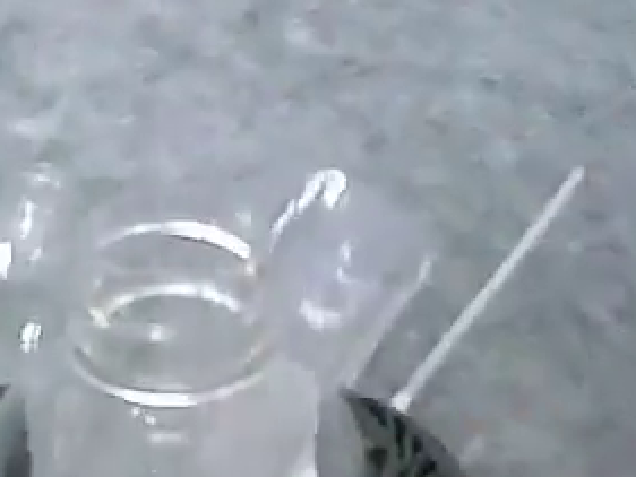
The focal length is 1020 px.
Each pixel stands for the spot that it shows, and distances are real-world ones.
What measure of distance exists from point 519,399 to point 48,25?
0.160m

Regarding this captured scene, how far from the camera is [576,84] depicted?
0.320 meters

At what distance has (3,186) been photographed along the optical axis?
0.821ft

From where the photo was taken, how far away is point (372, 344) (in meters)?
0.261

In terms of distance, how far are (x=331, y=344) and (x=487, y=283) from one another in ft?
0.162

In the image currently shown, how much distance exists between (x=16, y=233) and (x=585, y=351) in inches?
5.96

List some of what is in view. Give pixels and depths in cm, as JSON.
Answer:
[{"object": "thin white tube", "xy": [490, 288], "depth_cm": 27.9}]

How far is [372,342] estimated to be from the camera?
262mm

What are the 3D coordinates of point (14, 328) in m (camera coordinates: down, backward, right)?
(0.021, -0.236, -0.072)

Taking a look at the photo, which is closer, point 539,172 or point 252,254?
point 252,254

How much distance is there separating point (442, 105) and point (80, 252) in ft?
0.382

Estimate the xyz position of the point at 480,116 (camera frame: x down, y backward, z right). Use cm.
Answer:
(-3.6, -30.4, 4.7)

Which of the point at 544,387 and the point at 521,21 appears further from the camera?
the point at 521,21

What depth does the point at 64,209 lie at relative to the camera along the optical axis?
25.3 cm

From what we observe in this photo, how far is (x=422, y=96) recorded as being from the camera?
0.301 meters

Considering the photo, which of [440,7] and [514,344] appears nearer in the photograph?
[514,344]

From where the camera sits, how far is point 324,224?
0.273 metres

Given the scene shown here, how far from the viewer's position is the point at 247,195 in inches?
10.62
